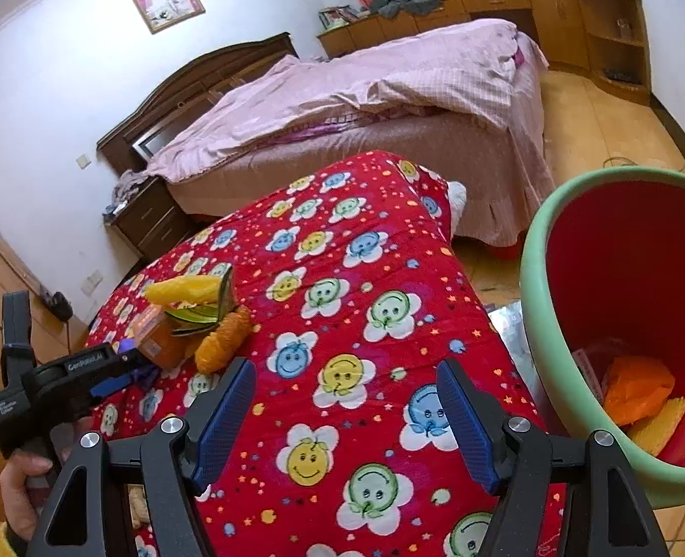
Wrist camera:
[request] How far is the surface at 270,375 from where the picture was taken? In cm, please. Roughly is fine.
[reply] About 20cm.
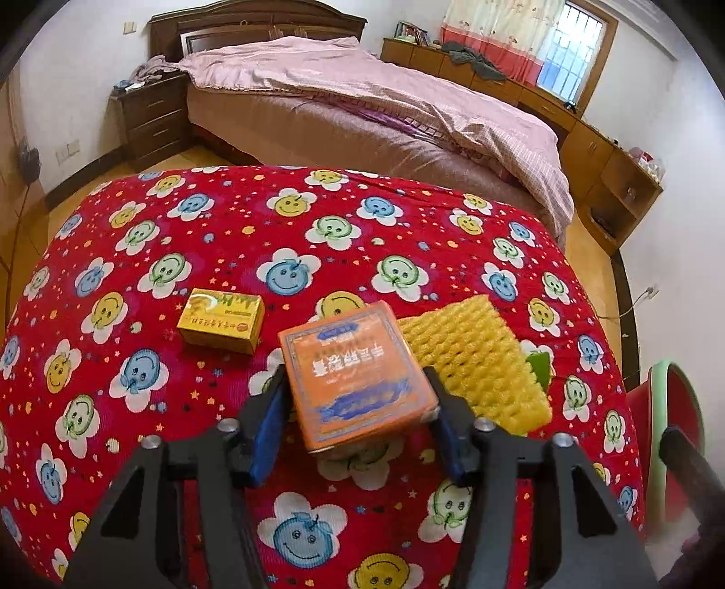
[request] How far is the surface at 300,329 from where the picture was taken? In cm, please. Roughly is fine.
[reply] About 10cm.
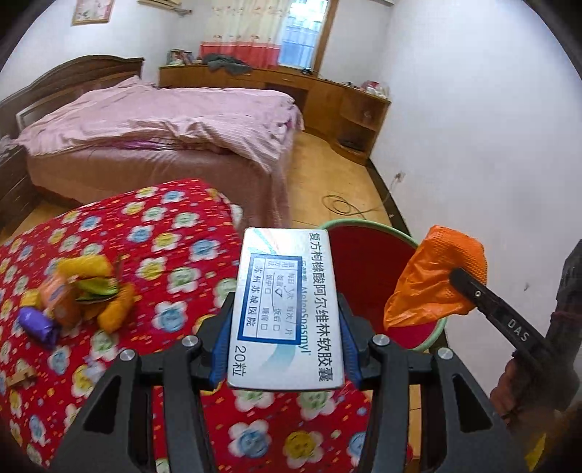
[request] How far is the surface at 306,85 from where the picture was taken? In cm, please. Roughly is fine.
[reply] About 240cm.
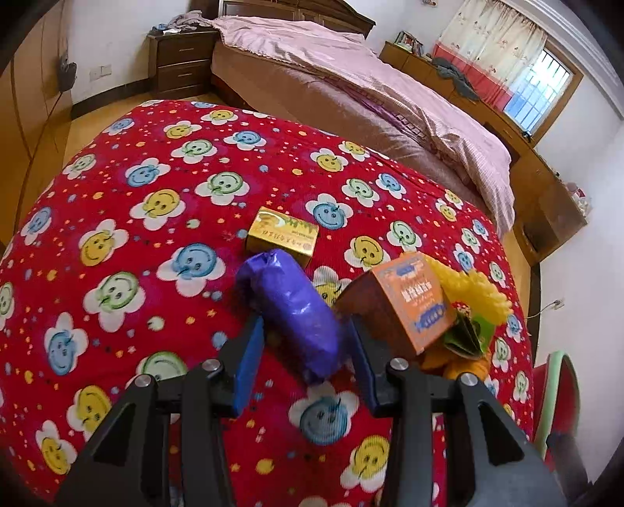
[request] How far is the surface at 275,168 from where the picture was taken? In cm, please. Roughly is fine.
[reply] About 20cm.
